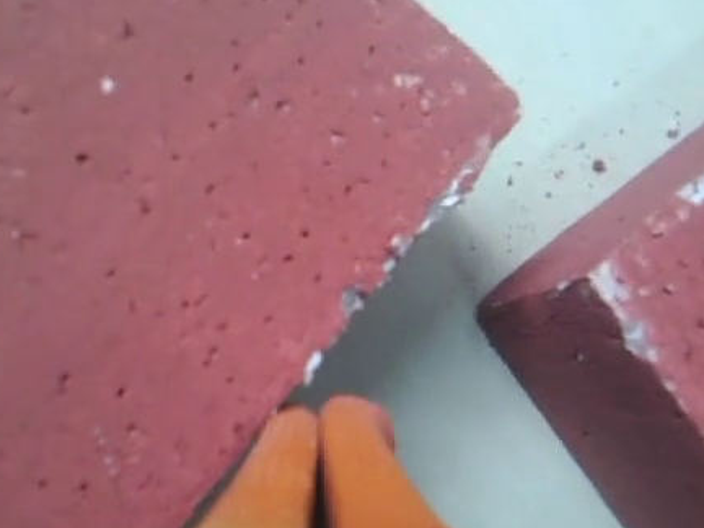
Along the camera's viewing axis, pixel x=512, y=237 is 7.0 in out.
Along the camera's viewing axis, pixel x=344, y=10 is 4.7 in out.
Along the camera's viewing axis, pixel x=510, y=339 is 6.4 in out.
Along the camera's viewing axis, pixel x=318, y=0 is 4.7 in out.
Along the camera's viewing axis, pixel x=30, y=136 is 4.3 in out.
